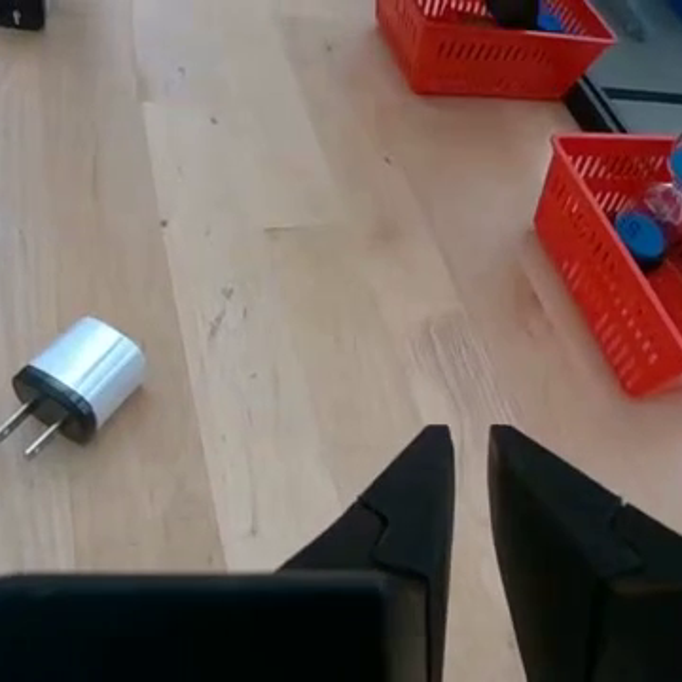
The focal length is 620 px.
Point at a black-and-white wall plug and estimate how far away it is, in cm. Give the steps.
Pixel: (74, 385)
Endpoints: (33, 362), (101, 425)
Size in pixels = √((101 − 33)² + (425 − 362)²) = 93 px
Physical size ≈ 3.1 cm
Depth = focal length × physical size / size in pixels = 620 × 3.1 / 93 = 20.7 cm
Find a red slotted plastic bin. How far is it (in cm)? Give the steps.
Pixel: (463, 57)
Endpoints: (393, 49), (603, 49)
Size in pixels = 603 − 393 = 210 px
Physical size ≈ 14.3 cm
Depth = focal length × physical size / size in pixels = 620 × 14.3 / 210 = 42.2 cm
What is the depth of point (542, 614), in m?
0.075
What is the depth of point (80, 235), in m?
0.277
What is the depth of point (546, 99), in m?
0.451
